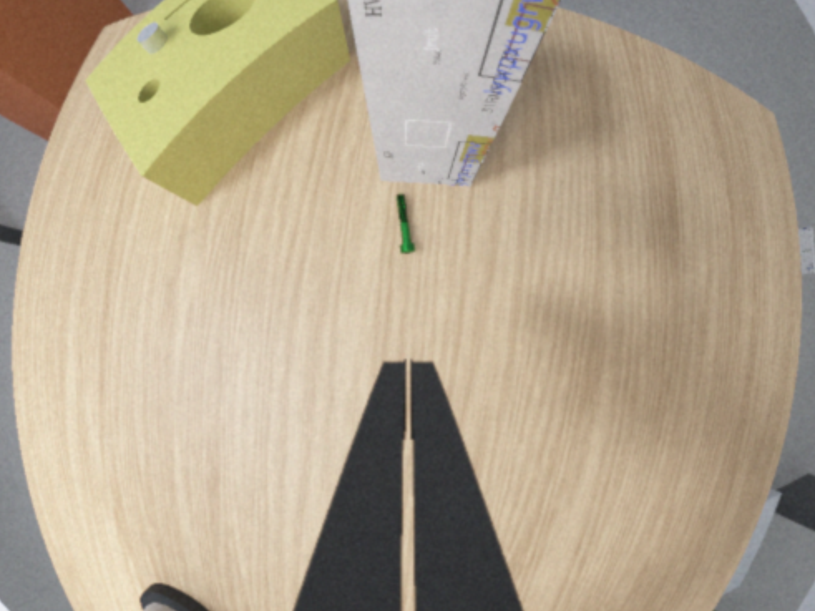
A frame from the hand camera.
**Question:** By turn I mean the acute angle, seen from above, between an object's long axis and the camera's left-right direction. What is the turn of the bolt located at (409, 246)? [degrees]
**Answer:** Approx. 82°

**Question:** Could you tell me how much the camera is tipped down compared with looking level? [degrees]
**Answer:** Approx. 89°

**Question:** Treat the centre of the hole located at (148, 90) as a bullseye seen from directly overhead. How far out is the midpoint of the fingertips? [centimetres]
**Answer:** Approx. 22.5 cm

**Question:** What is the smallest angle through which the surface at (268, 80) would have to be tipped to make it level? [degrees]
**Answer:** Approx. 90°

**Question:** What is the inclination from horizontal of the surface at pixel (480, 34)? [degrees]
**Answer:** Approx. 90°

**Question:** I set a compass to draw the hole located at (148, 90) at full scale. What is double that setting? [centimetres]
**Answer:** Approx. 1.9 cm

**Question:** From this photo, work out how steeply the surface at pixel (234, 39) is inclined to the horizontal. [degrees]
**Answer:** Approx. 0°

